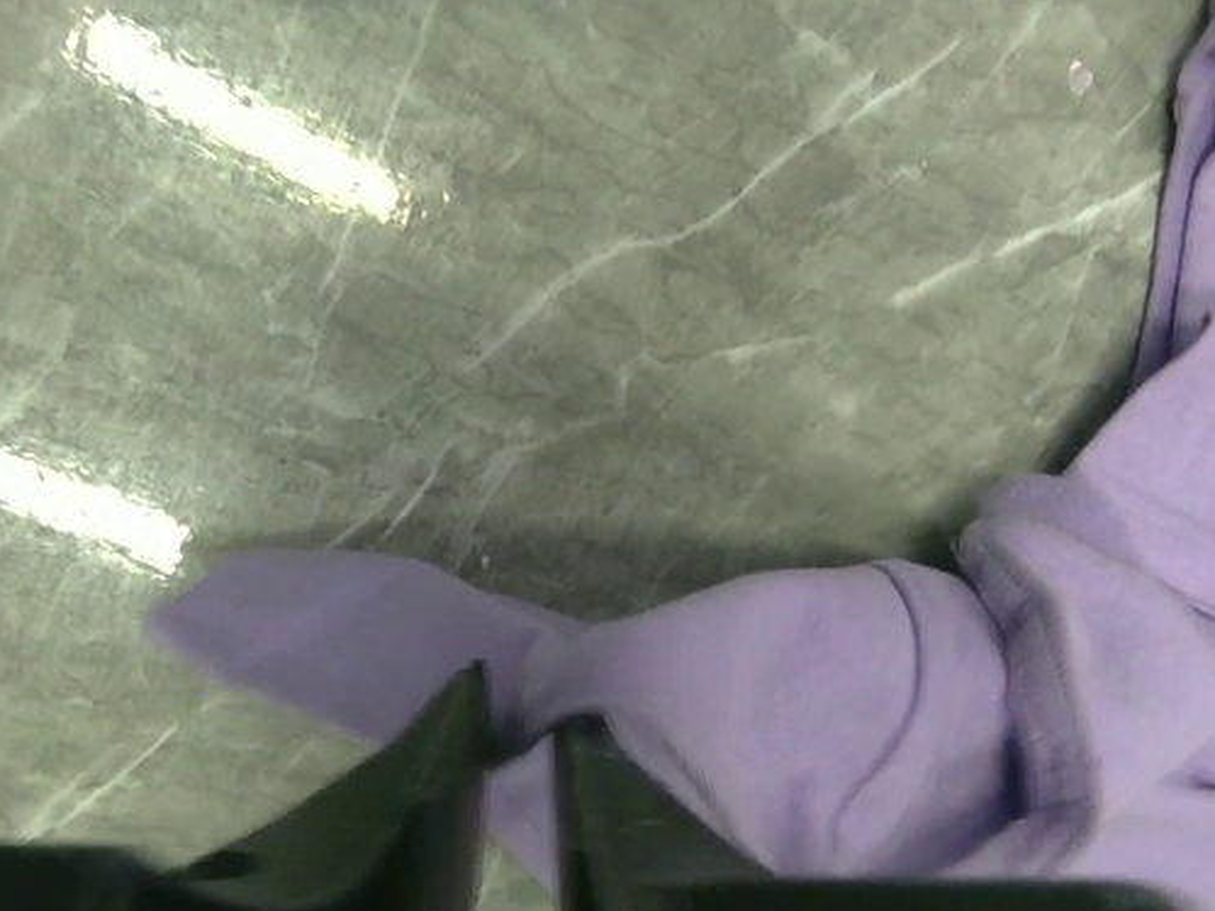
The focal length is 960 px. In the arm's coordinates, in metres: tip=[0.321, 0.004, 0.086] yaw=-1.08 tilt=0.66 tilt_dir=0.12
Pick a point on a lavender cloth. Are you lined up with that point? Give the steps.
Lavender cloth: pixel (1104, 707)
Where the gripper would land if lowered straight down: (467, 610)
Gap right in the image ≈ 0.138 m
Gap up in the image ≈ -0.026 m
Image right, in the arm's axes = (cos(yaw), sin(yaw)) = (cos(-1.08), sin(-1.08)) = (0.471, -0.882)
Image up, in the arm's axes = (-sin(yaw), cos(yaw)) = (0.882, 0.471)
Move = gap right · image right + gap up · image up = 0.138 · (0.471, -0.882) + (-0.026) · (0.882, 0.471) = (0.042, -0.134) m
Goal = tip + move = (0.321, 0.004) + (0.042, -0.134) = (0.363, -0.130) m
Distance to move = √(0.042² + (-0.134)²) = 0.140 m
Lined up (within 0.02 m)? 0.140 ≥ 0.02, so no
